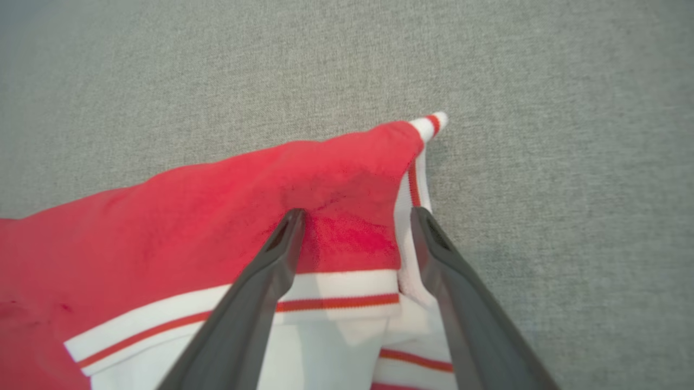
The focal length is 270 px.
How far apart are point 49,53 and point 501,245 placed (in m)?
0.404

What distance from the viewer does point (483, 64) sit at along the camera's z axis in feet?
0.408

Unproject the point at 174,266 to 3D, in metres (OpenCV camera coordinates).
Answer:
(-0.075, 0.032, 0.116)

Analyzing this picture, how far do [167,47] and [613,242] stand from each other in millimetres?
272

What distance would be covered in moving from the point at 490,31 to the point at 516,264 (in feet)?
0.359

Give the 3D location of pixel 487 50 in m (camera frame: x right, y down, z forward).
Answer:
(0.068, -0.068, 0.125)

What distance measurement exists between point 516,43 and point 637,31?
53 mm

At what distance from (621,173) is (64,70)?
0.387 m

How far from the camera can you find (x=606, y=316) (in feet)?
0.316

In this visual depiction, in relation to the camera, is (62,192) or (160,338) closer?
(160,338)

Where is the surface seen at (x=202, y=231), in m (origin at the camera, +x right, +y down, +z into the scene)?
(-0.062, 0.017, 0.116)

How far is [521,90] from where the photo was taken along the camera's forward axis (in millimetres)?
118

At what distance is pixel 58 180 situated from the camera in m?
0.185

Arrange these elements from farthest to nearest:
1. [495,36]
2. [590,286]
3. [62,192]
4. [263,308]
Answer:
[62,192], [495,36], [590,286], [263,308]

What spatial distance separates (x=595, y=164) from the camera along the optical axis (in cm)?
10.5

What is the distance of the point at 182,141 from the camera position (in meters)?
0.158

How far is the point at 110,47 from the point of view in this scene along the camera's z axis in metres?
0.205

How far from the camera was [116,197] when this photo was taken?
136 mm

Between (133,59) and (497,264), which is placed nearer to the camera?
(497,264)

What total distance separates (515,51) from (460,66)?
1.02 inches

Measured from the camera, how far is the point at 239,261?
11.2 cm

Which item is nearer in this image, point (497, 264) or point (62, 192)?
point (497, 264)

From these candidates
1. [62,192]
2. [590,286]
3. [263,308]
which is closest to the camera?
[263,308]
